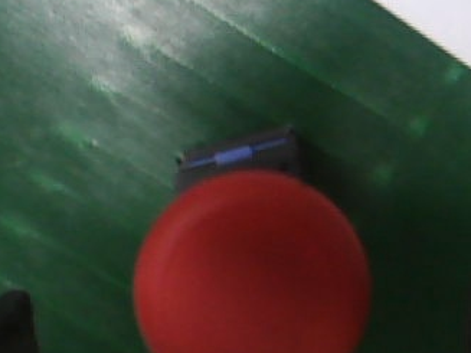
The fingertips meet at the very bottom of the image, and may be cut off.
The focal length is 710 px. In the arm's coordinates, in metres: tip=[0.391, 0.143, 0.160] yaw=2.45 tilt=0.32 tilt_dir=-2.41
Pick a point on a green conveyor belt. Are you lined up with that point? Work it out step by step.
Green conveyor belt: pixel (33, 10)
Going straight down, the gripper lands at: (263, 339)
Offset right in the picture ≈ -0.052 m
Offset up in the picture ≈ 0.065 m
Picture right, in the arm's axes = (cos(yaw), sin(yaw)) = (cos(2.45), sin(2.45)) = (-0.770, 0.638)
Picture up, in the arm's axes = (-sin(yaw), cos(yaw)) = (-0.638, -0.770)
Move = offset right × picture right + offset up × picture up = -0.052 × (-0.770, 0.638) + 0.065 × (-0.638, -0.770) = (-0.001, -0.083) m
Target = tip + move = (0.391, 0.143) + (-0.001, -0.083) = (0.390, 0.060) m
Distance to move = √((-0.001)² + (-0.083)²) = 0.083 m
Lined up (within 0.02 m)? 0.083 ≥ 0.02, so no
